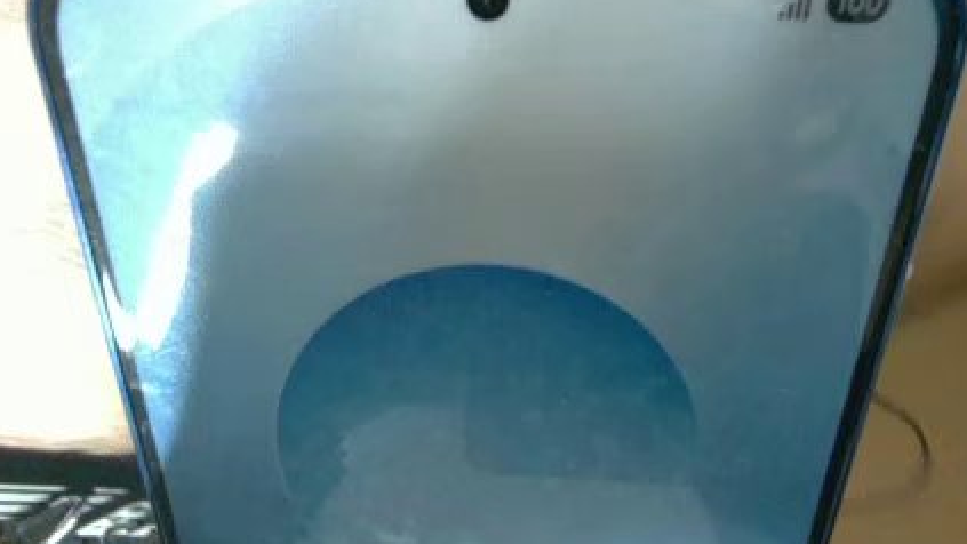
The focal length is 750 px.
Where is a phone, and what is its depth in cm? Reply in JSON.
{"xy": [499, 165], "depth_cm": 6.6}
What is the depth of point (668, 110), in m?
0.06
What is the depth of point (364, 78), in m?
0.06
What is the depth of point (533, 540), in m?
0.08
